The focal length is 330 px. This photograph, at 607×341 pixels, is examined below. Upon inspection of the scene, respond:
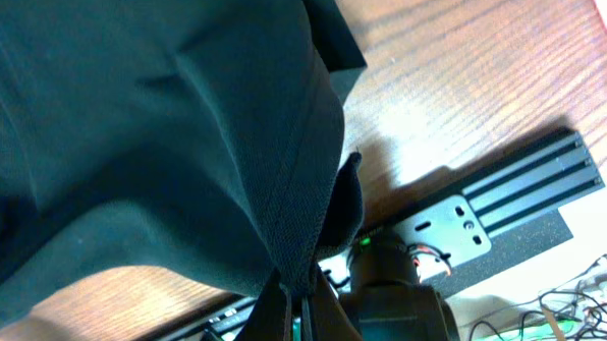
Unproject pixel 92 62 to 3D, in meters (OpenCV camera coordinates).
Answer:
(-0.210, -0.107, 0.318)

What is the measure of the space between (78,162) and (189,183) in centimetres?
13.7

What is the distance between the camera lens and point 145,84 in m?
0.32

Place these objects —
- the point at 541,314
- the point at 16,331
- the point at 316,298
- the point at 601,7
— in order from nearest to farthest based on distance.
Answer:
the point at 316,298, the point at 601,7, the point at 541,314, the point at 16,331

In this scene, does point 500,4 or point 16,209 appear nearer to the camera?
point 500,4

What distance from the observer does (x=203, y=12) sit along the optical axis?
0.938 ft

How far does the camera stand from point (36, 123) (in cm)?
34.3

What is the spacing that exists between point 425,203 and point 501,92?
11.9 cm

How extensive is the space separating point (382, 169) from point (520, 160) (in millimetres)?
118

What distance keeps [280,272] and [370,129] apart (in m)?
0.25

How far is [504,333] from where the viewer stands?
1.245 ft

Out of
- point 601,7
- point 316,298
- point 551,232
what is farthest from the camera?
point 551,232

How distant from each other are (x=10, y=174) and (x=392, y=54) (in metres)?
0.44

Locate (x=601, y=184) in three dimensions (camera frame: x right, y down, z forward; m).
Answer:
(0.255, 0.012, 0.288)

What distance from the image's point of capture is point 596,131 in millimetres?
292

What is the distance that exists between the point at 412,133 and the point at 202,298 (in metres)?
0.32

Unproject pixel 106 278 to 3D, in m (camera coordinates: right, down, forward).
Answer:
(-0.262, 0.143, 0.430)

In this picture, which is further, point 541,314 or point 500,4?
point 541,314

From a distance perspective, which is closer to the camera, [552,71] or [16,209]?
[552,71]

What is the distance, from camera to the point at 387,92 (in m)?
0.30

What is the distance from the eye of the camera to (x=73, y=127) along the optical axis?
343mm

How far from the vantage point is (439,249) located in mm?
315

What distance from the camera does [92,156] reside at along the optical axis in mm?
353
